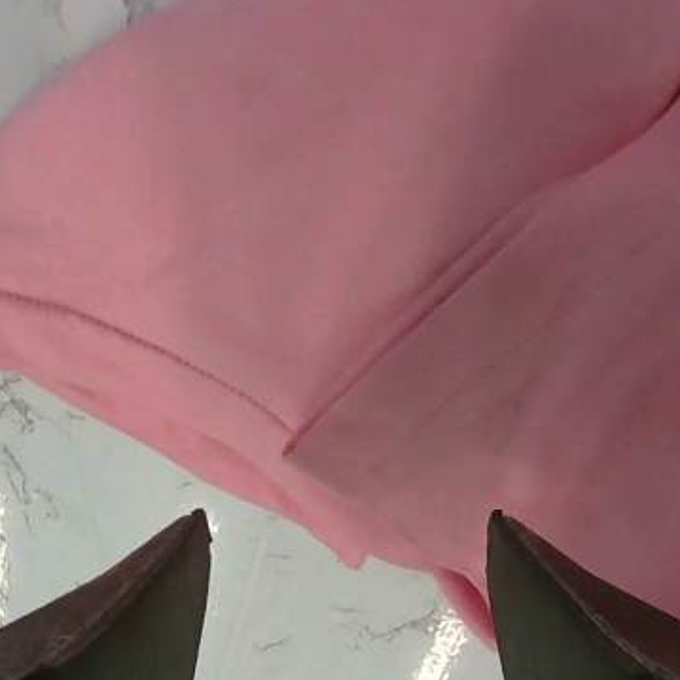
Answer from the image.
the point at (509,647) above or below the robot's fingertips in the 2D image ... Below
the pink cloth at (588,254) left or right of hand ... Right
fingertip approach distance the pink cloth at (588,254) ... 2.7 centimeters
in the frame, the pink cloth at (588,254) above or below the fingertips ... Above
